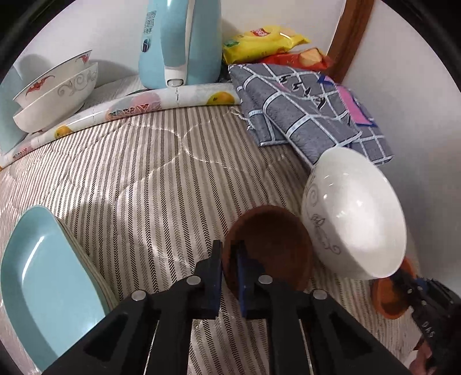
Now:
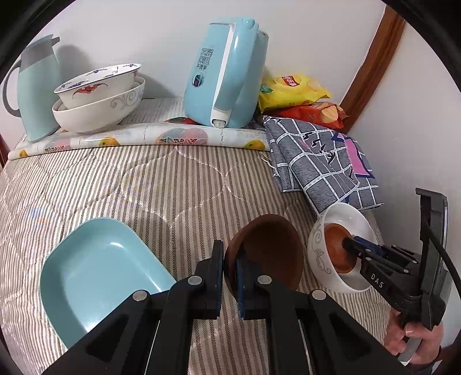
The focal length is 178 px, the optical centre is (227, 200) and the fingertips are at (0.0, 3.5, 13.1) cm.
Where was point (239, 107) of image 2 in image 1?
[197, 61]
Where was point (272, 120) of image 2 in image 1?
[236, 66]
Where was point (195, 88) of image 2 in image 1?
[144, 53]
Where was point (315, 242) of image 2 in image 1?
[310, 205]
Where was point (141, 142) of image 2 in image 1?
[91, 122]
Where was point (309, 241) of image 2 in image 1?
[303, 205]
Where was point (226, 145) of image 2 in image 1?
[184, 104]
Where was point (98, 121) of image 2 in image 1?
[51, 114]
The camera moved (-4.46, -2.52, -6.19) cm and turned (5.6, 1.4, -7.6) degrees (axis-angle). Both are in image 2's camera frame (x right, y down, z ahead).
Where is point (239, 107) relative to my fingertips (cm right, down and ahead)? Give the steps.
In image 1: (197, 61)
Lens distortion: too large to triangulate
Depth ~ 27.5 cm
Right of the camera ~ 2.1 cm
Down from the camera ~ -16.0 cm
From the fingertips = (right, down, depth) - fingertips = (2.1, -16.0, 27.5) - (0.0, 3.5, 13.1) = (2.1, -19.5, 14.4) cm
Between the fingers? no
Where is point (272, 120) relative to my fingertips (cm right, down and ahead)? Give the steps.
In image 1: (236, 66)
Lens distortion: too large to triangulate
Depth ~ 26.8 cm
Right of the camera ~ 7.5 cm
Down from the camera ~ -13.4 cm
From the fingertips = (right, down, depth) - fingertips = (7.5, -13.4, 26.8) - (0.0, 3.5, 13.1) = (7.5, -16.9, 13.7) cm
Between the fingers? no
